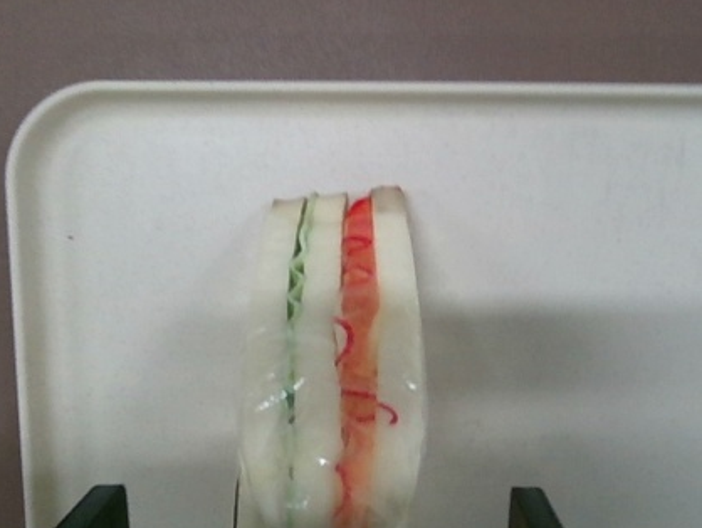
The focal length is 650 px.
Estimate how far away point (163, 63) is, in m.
0.23
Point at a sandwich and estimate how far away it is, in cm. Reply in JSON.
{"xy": [330, 431], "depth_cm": 16.5}
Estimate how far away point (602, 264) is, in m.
0.23
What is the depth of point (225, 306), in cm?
23.5
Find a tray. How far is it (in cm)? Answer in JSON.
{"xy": [637, 212], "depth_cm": 23.2}
